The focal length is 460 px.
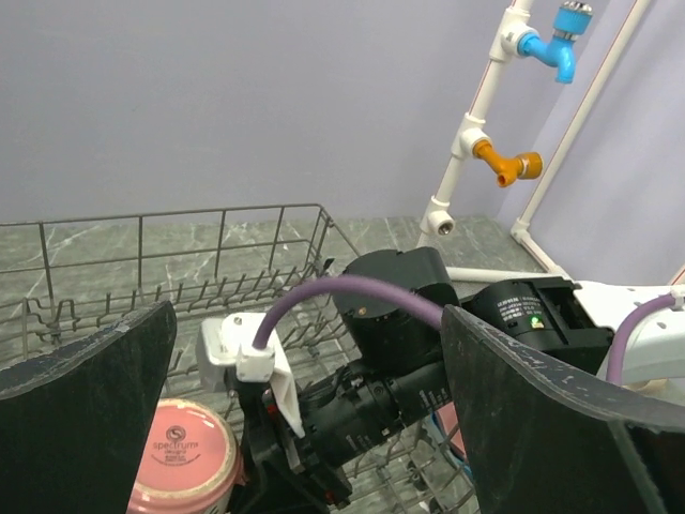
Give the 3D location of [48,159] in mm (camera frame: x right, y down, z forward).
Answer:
(-454, -151, 693)

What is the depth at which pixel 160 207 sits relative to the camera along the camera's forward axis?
0.819m

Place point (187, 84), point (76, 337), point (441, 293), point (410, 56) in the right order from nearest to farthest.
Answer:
point (441, 293), point (76, 337), point (187, 84), point (410, 56)

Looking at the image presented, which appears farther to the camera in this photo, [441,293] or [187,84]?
[187,84]

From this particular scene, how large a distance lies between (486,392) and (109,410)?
0.087 meters

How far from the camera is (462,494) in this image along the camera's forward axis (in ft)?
1.852

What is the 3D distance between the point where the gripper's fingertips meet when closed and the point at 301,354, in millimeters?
542

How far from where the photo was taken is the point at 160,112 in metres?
0.721

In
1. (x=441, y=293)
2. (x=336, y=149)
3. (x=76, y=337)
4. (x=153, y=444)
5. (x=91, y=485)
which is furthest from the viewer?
(x=336, y=149)

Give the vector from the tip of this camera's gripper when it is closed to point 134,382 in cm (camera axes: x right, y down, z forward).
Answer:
(-4.2, 1.4, -3.3)

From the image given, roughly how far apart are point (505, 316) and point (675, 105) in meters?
0.802

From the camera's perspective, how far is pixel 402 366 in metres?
0.283

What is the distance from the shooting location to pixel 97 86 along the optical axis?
2.167ft

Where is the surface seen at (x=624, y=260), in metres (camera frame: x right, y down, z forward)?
(0.567, 0.008, 0.943)

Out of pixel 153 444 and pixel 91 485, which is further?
pixel 153 444

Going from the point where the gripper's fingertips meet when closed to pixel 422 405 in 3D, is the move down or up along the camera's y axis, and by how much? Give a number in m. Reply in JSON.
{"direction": "down", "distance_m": 0.077}

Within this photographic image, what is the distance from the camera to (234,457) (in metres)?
0.296

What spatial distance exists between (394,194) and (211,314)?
523 mm

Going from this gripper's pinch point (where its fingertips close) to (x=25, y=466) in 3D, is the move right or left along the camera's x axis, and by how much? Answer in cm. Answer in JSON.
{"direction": "left", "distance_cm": 4.1}

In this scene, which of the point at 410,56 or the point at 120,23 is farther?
the point at 410,56

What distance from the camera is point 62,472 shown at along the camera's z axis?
3.33 inches

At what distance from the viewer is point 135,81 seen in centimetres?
67.7

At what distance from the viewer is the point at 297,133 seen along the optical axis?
84.3 cm

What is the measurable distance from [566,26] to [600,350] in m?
0.430

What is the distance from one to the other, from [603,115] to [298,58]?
645 mm

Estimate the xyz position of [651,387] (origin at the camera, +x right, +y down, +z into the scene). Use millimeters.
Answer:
(543, 229, 823)

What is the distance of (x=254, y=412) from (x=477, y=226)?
37.89 inches
